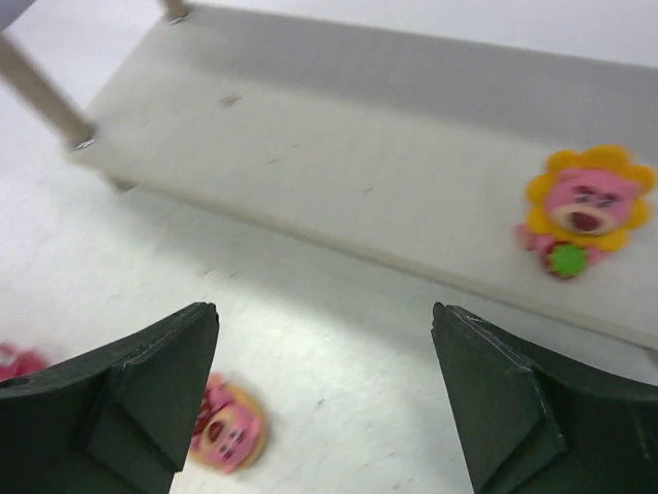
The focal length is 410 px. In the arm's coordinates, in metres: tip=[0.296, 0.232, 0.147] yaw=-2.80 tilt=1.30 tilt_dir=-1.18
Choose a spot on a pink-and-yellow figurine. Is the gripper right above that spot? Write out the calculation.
Pink-and-yellow figurine: pixel (586, 211)
Spot straight below the gripper: (354, 361)
Error right in the picture ~ 0.123 m
Error up in the picture ~ 0.051 m
Picture right, in the arm's axes = (cos(yaw), sin(yaw)) = (cos(-2.80), sin(-2.80)) = (-0.942, -0.335)
Picture up, in the arm's axes = (-sin(yaw), cos(yaw)) = (0.335, -0.942)
Move = error right * picture right + error up * picture up = 0.123 * (-0.942, -0.335) + 0.051 * (0.335, -0.942) = (-0.099, -0.089) m
Goal = tip + move = (0.296, 0.232) + (-0.099, -0.089) = (0.197, 0.143) m
Distance to move = sqrt((-0.099)**2 + (-0.089)**2) = 0.133 m
Lined up (within 0.02 m)? 0.133 >= 0.02, so no
